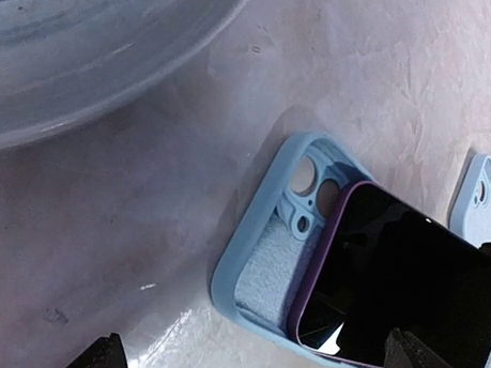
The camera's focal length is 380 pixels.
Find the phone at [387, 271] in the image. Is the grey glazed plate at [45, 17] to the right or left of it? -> left
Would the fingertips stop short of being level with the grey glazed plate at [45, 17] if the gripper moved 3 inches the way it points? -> nope
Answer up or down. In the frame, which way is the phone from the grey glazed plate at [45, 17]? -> down
